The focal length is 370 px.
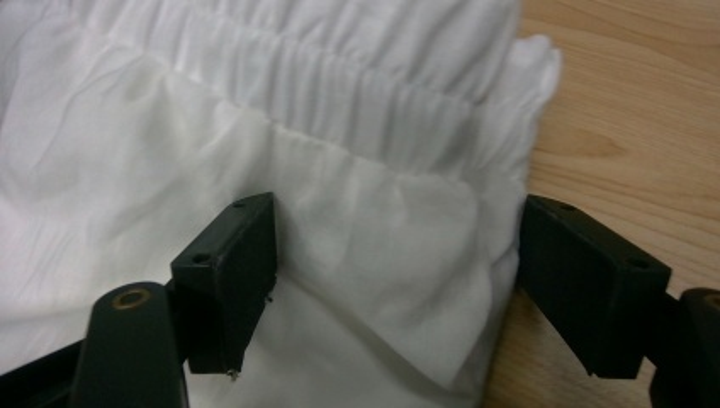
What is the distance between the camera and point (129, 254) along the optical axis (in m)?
0.097

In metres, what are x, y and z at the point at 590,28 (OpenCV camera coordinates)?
(0.091, -0.070, 0.145)

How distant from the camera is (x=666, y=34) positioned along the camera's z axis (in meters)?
0.141

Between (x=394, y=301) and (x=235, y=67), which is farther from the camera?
(x=235, y=67)

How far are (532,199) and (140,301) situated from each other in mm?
85

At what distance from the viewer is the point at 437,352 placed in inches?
3.11

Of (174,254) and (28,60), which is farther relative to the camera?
(28,60)

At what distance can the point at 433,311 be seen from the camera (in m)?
0.082

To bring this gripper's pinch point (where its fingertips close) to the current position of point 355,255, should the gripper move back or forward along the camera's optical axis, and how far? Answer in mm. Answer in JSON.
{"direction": "back", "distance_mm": 23}

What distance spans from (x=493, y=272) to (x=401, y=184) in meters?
0.032

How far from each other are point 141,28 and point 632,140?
0.188 m

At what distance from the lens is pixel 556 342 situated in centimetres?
9.9

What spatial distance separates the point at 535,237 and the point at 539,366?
0.124 ft

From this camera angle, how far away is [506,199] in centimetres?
9.4

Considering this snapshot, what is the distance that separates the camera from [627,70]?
0.134 m

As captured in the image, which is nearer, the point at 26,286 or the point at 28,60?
the point at 26,286

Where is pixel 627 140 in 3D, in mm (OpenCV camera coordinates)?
(89, -21, 122)

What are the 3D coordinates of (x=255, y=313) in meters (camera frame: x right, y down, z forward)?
(-0.023, 0.024, 0.080)

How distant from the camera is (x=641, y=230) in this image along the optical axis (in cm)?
10.8

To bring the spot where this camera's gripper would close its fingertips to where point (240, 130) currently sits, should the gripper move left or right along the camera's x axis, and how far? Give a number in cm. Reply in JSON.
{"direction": "left", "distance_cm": 4.5}

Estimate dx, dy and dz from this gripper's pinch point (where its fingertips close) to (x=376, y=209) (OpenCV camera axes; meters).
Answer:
(-0.005, -0.005, -0.018)

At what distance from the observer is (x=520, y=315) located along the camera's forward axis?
3.73 inches

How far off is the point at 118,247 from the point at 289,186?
4.9 cm

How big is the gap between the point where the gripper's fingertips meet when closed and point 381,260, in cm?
2.7
